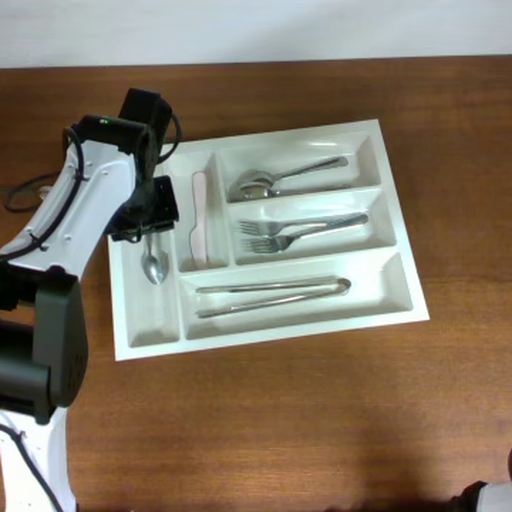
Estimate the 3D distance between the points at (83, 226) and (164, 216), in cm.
26.8
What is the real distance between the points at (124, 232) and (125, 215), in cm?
3.7
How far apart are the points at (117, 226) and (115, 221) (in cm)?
0.8
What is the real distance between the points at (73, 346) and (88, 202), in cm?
13.1
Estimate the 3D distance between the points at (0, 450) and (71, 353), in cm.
13.8
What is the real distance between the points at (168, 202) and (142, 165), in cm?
16.1
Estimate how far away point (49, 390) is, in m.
0.528
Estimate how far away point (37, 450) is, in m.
0.578
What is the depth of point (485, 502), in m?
0.668
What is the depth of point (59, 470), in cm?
63.5
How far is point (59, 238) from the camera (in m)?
0.541
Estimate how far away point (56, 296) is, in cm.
49.7
